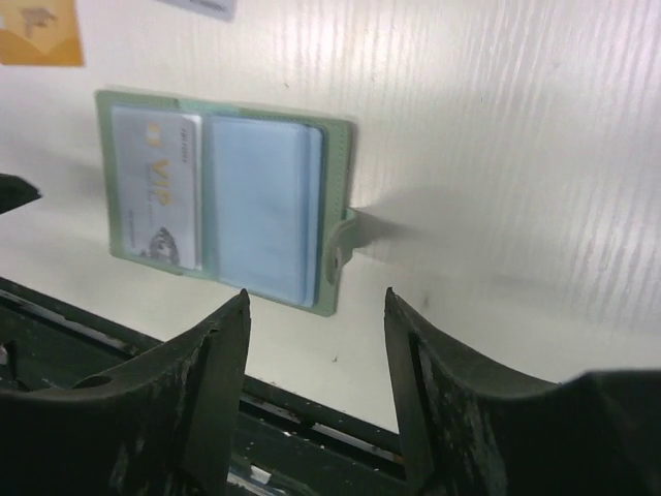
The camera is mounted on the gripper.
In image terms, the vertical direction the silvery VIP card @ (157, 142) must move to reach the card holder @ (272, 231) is down.
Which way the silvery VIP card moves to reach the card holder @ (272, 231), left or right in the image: right.
